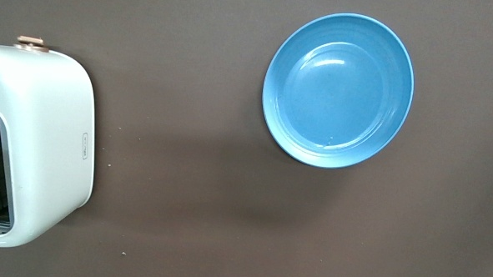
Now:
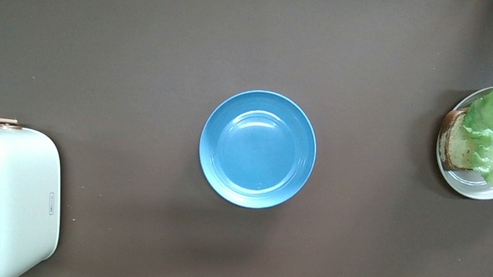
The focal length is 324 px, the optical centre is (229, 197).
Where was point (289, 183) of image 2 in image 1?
[369, 139]
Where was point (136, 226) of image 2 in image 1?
[179, 177]
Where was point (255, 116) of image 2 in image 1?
[337, 50]
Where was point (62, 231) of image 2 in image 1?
[97, 177]
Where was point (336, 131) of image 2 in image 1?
[440, 75]
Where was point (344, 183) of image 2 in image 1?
[436, 143]
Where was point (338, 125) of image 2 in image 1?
[444, 67]
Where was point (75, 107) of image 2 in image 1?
[112, 26]
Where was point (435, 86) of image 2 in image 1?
out of view
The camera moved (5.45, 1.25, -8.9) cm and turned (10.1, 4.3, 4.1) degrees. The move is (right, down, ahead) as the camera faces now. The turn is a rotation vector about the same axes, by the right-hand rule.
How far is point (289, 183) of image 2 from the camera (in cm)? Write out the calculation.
Match in image 1: (369, 139)
Lens distortion: small
With the camera's turn undone = (369, 139) rotated by (-10.1, -4.3, -4.1) degrees = (337, 189)
Parallax in x = 337 - 289 = 48 px
Pixels from centre = 337 - 229 = 108 px
Depth = (focal length × move right - pixels from centre × move ahead) / parallax = (324 × 5.45 - 108 × (-8.9)) / 48 = (1765.8 - (-961.2)) / 48 = 2727 / 48 = 56.8 cm
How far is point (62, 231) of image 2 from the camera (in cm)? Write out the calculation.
Match in image 1: (97, 177)
Lens distortion: small
With the camera's turn undone = (97, 177) rotated by (-10.1, -4.3, -4.1) degrees = (67, 245)
Parallax in y = 245 - 231 = 14 px
Pixels from centre = 245 - 197 = 48 px
Depth = (focal length × move down - pixels from centre × move ahead) / parallax = (324 × 1.25 - 48 × (-8.9)) / 14 = (405 - (-427.2)) / 14 = 832.2 / 14 = 59.4 cm
